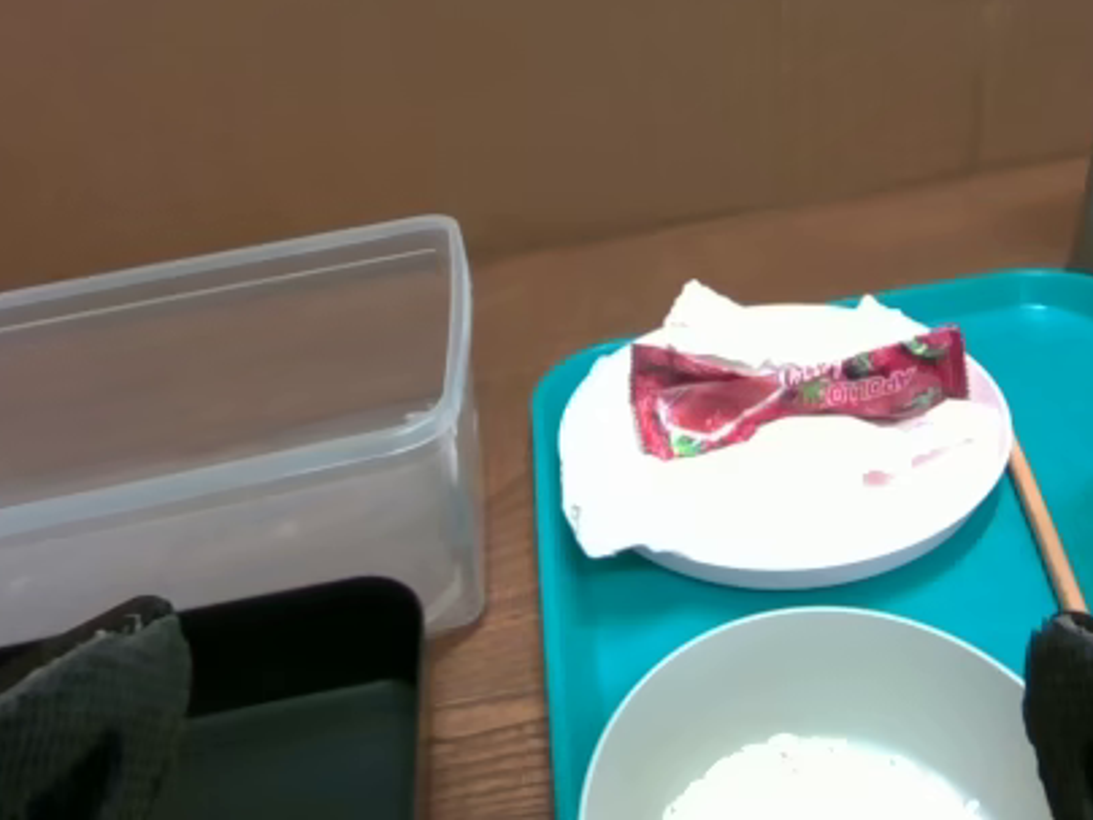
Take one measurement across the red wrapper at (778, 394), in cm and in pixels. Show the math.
Physical size: about 13.4 cm
Edge pixels: (634, 402), (967, 385)
Size in the image = sqrt((967 - 634)^2 + (402 - 385)^2) = 333 px
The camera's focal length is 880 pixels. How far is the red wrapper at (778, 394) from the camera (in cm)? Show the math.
Depth = focal length * physical size / size in the image = 880 * 13.4 / 333 = 35.4 cm
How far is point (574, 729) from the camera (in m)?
0.274
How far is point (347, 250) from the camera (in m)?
0.420
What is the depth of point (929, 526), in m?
0.315
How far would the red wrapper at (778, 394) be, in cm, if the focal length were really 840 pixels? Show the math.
Depth = focal length * physical size / size in the image = 840 * 13.4 / 333 = 33.8 cm
